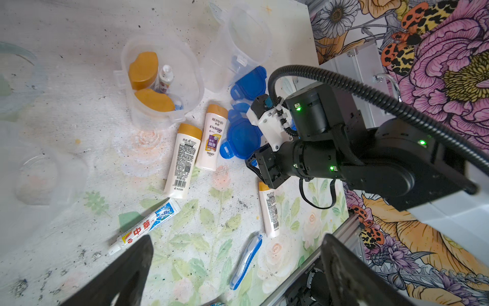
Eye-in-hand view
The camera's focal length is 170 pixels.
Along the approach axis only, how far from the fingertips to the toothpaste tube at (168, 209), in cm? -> Approx. 14.9 cm.
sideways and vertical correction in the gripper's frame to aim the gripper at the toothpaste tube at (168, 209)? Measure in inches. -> Move the gripper 4.6 in left and 4.9 in down.
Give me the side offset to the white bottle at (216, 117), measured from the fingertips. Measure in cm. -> Just about 4.4 cm left.
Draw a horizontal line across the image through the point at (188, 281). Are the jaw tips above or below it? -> The jaw tips appear above the point at (188, 281) in the image.
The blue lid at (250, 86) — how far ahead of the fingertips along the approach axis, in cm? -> About 36.2 cm, forward only.
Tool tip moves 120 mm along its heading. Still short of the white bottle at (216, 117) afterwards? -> Yes
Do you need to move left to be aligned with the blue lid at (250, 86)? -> No
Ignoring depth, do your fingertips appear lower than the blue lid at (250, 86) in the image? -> Yes.
